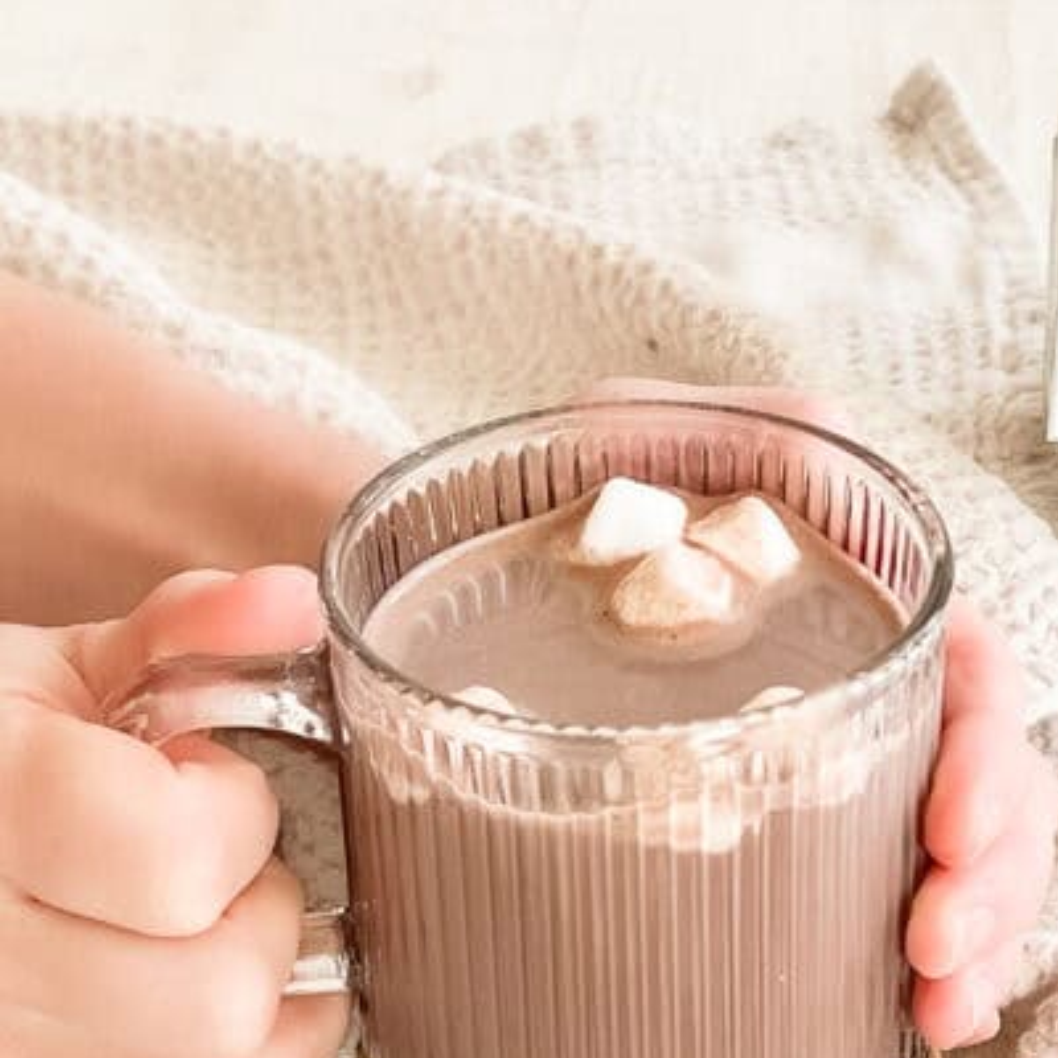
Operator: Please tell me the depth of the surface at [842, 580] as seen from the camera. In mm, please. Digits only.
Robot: 592
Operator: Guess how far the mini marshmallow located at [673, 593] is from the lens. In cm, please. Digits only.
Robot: 57.6
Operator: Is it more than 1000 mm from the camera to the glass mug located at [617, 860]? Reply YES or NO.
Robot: NO
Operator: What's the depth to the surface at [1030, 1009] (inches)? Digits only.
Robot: 25.6
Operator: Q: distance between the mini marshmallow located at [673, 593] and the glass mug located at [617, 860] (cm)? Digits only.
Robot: 4.4
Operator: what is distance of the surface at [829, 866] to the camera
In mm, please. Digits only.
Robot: 567
